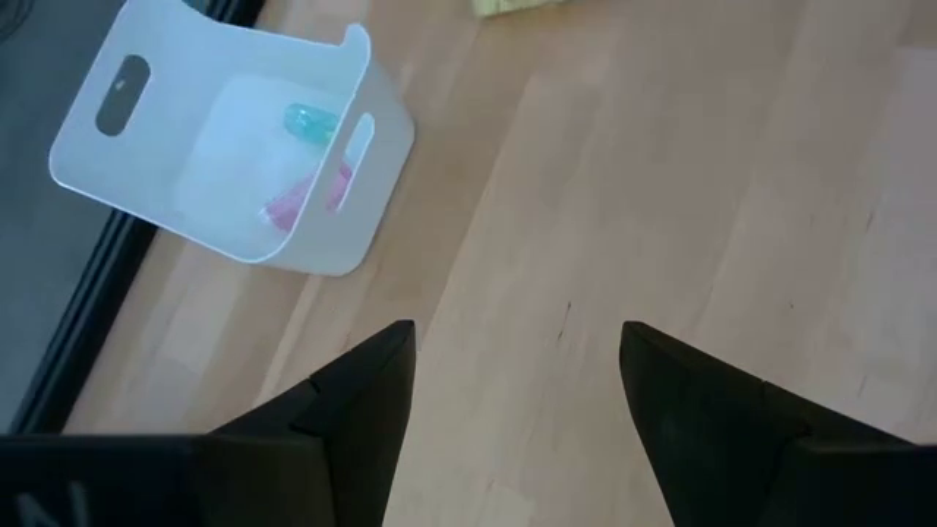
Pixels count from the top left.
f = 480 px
Q: in the gripper frame, how should the end effector translate to align with the white bin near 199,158? -> That's 21.6 cm left and 1.2 cm up.
How far is the white bin beyond where the jaws currently end, along the gripper axis? -> 26.2 cm.
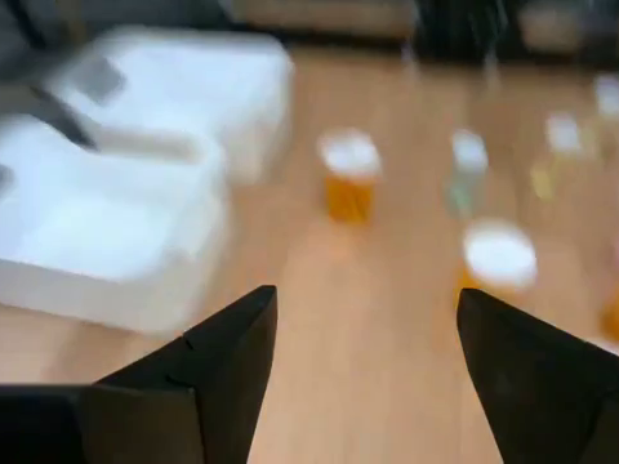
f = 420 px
How far is the white cap near 499,250 beyond where the jaws currently end, along the gripper axis? -> 15.1 cm.
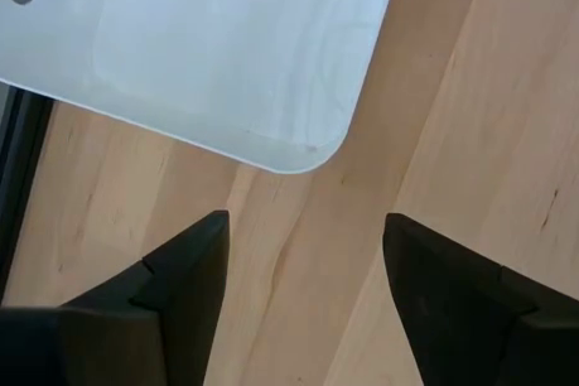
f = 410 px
How far is the white bin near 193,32 beyond where the jaws currently end, along the gripper axis? -> 17.1 cm.
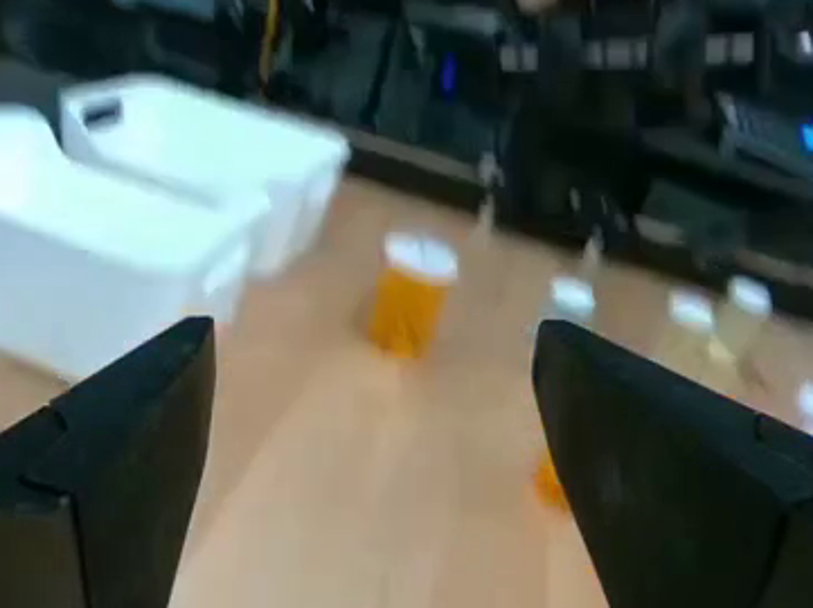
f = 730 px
How far is the white bin near 50,257 beyond where the jaws currently end, along the gripper axis? -> 22.2 cm.
